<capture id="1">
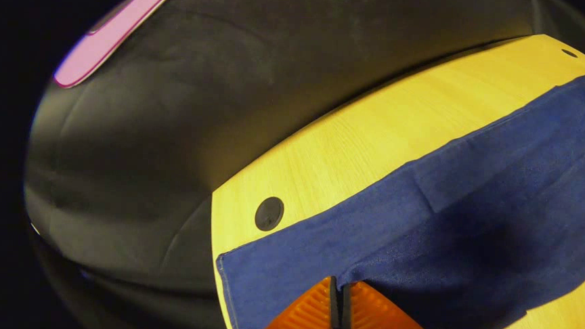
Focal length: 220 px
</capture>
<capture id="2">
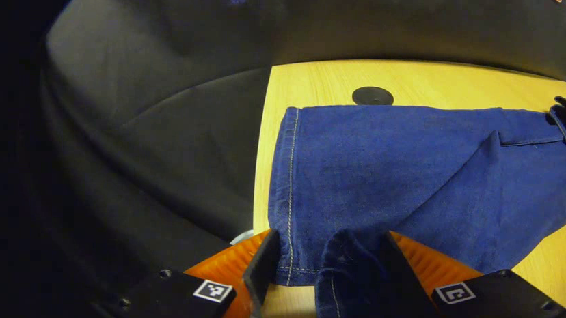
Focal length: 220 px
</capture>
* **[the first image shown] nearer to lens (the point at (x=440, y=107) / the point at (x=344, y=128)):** point at (x=440, y=107)
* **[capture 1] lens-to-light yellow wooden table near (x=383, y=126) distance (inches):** 11
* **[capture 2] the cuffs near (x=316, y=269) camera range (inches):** 5
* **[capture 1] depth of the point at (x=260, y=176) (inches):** 15
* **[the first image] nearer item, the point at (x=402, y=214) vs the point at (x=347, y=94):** point at (x=402, y=214)
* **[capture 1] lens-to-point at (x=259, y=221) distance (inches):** 12
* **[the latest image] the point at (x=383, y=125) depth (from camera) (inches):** 8
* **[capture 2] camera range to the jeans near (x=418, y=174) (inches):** 6
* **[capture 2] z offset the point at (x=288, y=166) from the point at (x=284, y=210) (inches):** 1
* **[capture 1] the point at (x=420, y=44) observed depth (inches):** 11
